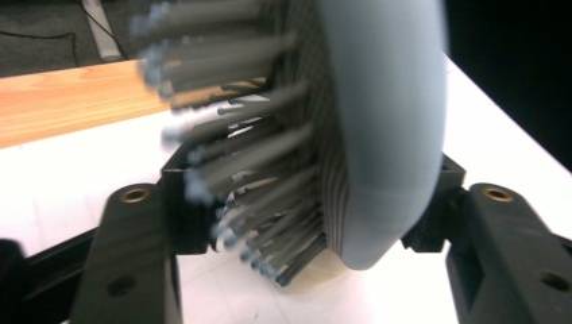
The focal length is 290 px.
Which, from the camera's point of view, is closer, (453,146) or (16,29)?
(453,146)

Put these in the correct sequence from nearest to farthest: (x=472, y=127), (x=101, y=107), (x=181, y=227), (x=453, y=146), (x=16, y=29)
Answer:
(x=181, y=227)
(x=101, y=107)
(x=453, y=146)
(x=472, y=127)
(x=16, y=29)

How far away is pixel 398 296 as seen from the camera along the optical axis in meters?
0.230

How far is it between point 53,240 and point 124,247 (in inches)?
7.25

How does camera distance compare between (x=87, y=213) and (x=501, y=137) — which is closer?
(x=87, y=213)

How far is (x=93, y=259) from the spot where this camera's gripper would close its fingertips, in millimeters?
70

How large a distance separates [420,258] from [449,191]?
19.8cm

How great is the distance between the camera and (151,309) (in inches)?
1.94

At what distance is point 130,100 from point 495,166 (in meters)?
0.411

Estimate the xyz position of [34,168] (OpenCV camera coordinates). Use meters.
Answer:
(-0.190, 0.004, 0.219)

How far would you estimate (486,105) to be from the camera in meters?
0.401

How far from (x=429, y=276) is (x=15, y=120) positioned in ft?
1.257

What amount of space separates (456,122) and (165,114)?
342 mm

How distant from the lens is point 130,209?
7.4 cm

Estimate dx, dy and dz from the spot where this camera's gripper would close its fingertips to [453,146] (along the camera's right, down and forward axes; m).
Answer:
(0.192, -0.014, 0.234)

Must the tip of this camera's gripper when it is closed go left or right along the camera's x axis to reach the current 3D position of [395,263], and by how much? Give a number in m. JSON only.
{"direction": "right", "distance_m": 0.087}

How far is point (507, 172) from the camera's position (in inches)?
13.37

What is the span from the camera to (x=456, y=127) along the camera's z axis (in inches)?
14.26

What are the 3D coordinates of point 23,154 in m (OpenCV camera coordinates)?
(-0.201, -0.006, 0.222)

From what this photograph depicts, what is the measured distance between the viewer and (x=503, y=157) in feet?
1.154

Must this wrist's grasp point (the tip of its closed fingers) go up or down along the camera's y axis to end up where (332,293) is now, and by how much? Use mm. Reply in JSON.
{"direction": "down", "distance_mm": 103}

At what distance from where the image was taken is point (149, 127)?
0.261m

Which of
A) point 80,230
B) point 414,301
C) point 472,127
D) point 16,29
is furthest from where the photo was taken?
point 16,29

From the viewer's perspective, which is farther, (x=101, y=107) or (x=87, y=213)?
(x=101, y=107)

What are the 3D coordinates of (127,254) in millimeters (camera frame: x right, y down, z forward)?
(-33, 19, 61)

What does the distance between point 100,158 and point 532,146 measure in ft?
1.606

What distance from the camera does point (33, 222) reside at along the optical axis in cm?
19.9
